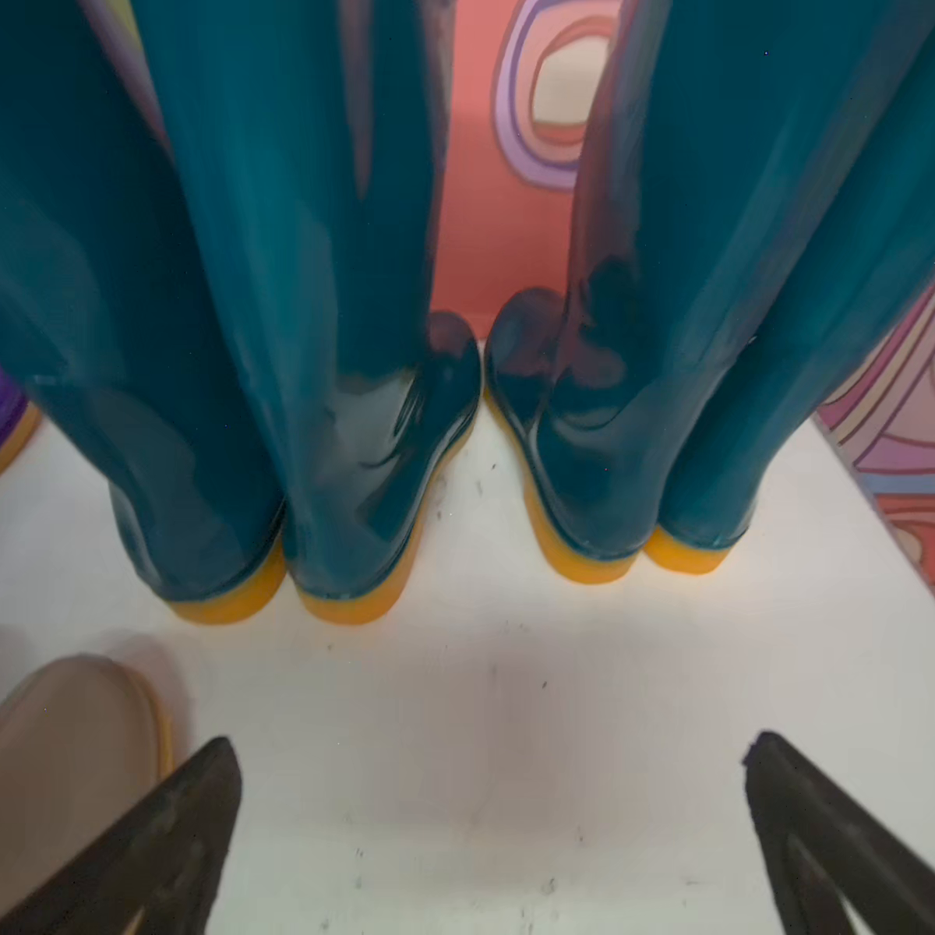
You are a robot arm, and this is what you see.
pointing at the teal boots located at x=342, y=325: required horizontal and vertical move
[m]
0.045 meters left; 0.055 meters up

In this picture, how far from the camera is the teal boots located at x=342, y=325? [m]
Around 0.148 meters

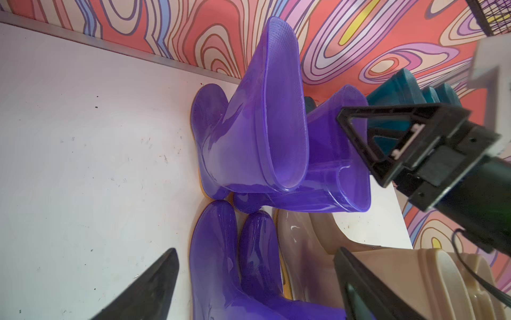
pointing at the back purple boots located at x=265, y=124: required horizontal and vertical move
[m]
0.007 meters right; 0.045 meters up

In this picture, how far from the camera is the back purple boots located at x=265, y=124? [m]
Around 0.143 meters

